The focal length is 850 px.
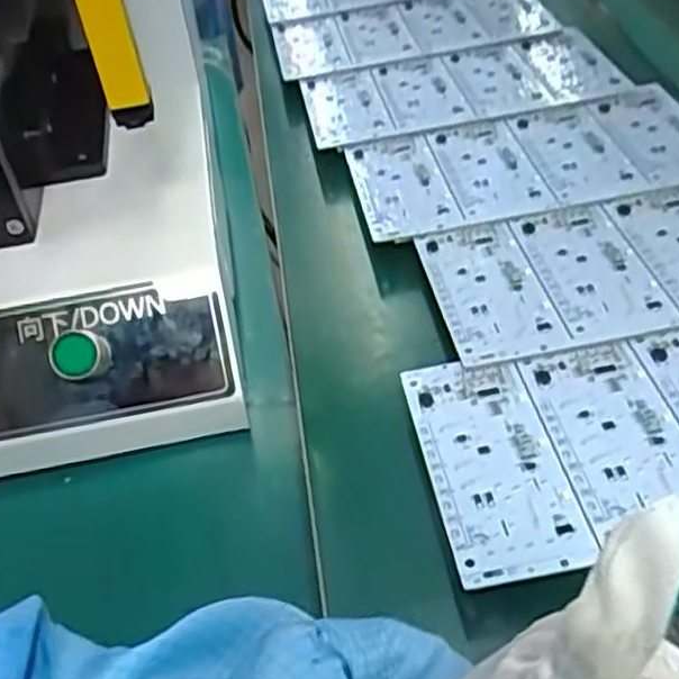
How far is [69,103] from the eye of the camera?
1.861 ft

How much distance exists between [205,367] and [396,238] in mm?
137

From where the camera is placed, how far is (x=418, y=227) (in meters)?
0.508

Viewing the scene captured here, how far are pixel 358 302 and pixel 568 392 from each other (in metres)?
0.167

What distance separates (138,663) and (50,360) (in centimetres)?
23.3

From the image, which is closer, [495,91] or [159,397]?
[159,397]

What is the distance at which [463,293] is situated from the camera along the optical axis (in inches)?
17.83

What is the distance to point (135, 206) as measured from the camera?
0.552 m

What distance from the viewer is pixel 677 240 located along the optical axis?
18.27 inches

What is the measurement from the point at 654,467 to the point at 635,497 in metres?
0.019

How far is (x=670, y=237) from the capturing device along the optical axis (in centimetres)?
46.5

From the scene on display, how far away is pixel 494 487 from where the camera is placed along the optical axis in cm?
35.7

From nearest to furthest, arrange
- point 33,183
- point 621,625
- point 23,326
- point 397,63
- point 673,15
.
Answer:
point 621,625 → point 23,326 → point 33,183 → point 397,63 → point 673,15

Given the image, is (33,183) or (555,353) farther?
(33,183)

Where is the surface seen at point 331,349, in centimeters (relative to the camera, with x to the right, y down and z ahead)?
(-0.5, 0.6, 51.2)

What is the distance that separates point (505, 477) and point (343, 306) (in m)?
0.202

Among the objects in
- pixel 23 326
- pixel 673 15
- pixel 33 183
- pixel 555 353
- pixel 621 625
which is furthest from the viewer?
pixel 673 15

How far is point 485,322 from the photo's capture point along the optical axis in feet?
1.422

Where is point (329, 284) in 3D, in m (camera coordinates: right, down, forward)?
(-0.006, -0.036, 0.558)

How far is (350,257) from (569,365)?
0.194m

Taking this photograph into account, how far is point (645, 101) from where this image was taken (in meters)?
0.578

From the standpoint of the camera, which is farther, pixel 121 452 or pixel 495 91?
pixel 495 91

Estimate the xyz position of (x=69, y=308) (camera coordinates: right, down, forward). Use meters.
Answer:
(-0.153, -0.017, 0.479)
